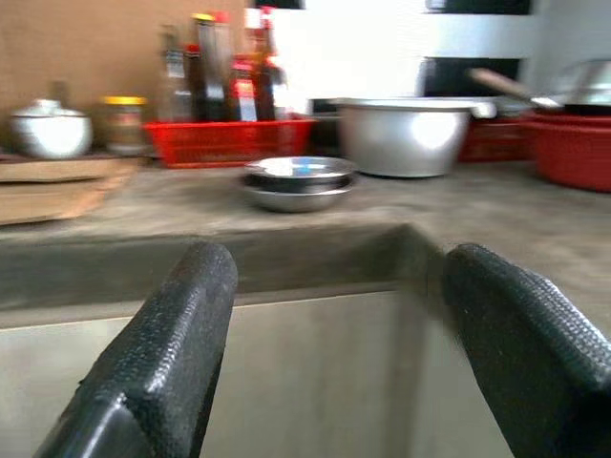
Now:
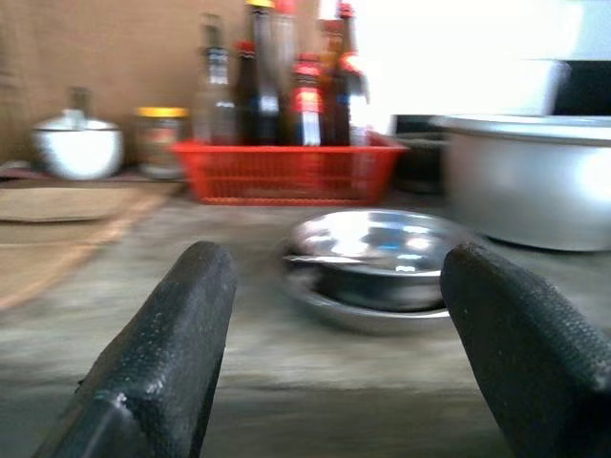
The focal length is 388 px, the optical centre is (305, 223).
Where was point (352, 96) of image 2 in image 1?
[275, 85]
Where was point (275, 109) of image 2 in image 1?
[220, 95]
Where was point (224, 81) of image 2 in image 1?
[180, 75]
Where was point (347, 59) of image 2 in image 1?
[269, 58]
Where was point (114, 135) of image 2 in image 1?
[83, 121]
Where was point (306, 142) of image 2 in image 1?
[244, 119]
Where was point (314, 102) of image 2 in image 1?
[247, 90]
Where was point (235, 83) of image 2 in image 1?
[187, 76]
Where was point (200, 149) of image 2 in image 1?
[166, 126]
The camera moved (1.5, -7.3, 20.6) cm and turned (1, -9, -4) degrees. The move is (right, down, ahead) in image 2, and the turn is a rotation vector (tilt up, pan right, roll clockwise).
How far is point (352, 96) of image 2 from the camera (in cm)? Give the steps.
Same point in image 1: (275, 85)
Lens distortion: small
Without the rotation = (275, 85) rotated by (-1, 9, 4) degrees = (345, 93)
Shift in x = 345 − 352 = -7 px, too small to triangulate
Depth by eye ≈ 50.4 cm
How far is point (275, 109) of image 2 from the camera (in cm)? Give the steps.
Same point in image 1: (220, 95)
Lens distortion: small
Without the rotation = (220, 95) rotated by (-1, 9, 4) degrees = (291, 102)
Shift in x = 291 − 275 = 16 px
Pixels from centre = 291 − 305 = -14 px
Depth = (focal length × move right − pixels from centre × move ahead) / shift = (388 × 1.5 − (-14) × 20.6) / 16 = (582 − (-288.4)) / 16 = 870.4 / 16 = 54.4 cm
